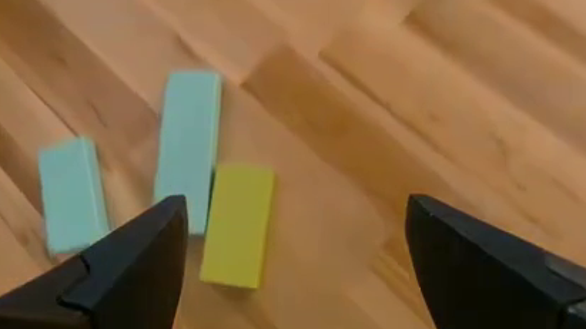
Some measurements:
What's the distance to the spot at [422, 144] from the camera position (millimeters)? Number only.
257
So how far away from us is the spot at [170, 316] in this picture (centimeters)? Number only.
9.3
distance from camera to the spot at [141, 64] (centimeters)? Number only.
27.6
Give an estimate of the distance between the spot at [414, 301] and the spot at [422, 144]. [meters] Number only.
0.082
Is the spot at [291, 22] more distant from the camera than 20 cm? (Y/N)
Y
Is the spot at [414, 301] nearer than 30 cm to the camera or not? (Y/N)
Y
